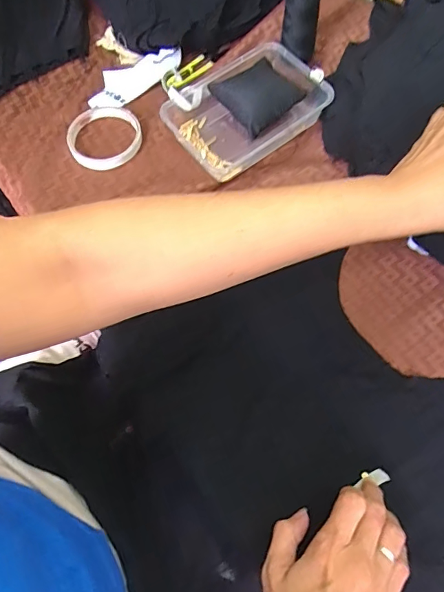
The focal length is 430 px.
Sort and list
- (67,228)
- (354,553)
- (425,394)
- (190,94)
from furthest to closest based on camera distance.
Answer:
(190,94) > (425,394) > (354,553) > (67,228)

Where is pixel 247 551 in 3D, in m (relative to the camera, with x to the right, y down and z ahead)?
(0.025, 0.255, 0.427)

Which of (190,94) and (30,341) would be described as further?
(190,94)

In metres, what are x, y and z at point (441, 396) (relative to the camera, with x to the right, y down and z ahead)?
(0.211, 0.096, 0.411)

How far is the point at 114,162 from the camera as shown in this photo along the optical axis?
49.5 centimetres

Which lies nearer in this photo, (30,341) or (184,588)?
(30,341)

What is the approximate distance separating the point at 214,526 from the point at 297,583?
150 mm

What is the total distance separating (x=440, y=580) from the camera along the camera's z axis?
354 millimetres

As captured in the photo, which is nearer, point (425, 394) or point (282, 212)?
point (282, 212)

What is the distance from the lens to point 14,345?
25.7cm

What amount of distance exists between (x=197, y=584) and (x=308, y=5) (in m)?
0.629

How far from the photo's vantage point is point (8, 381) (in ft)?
1.587

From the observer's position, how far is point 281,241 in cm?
27.6

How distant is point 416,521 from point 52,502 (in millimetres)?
345

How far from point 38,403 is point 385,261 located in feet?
1.350

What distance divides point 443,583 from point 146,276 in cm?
35.1

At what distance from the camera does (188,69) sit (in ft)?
1.802

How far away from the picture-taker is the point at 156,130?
514mm

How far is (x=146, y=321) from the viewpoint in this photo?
0.441m

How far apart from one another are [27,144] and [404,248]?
0.448 m

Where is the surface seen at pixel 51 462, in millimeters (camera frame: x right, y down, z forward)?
(-183, 180, 463)

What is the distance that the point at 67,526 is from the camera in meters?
0.412

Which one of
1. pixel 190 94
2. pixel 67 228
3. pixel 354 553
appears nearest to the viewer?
pixel 67 228
